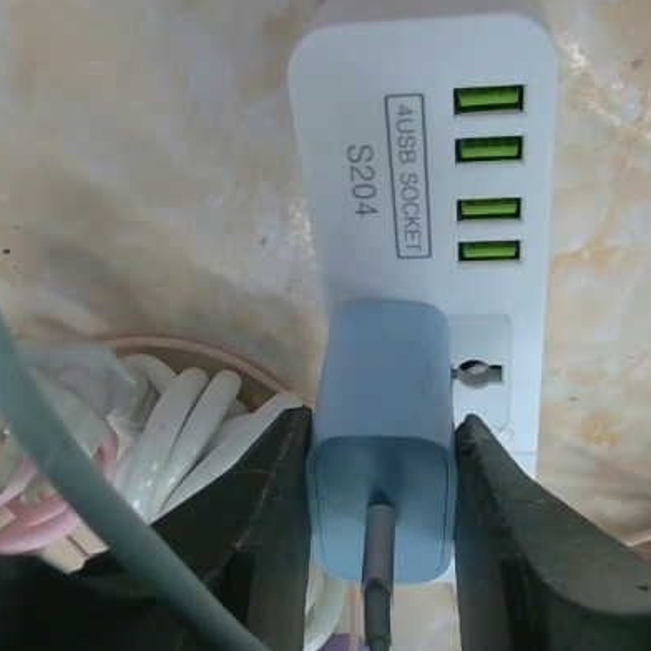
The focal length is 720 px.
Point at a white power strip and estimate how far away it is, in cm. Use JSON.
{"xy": [424, 57], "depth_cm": 12.5}
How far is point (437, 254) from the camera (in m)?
0.149
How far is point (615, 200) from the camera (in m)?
0.170
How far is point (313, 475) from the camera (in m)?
0.108
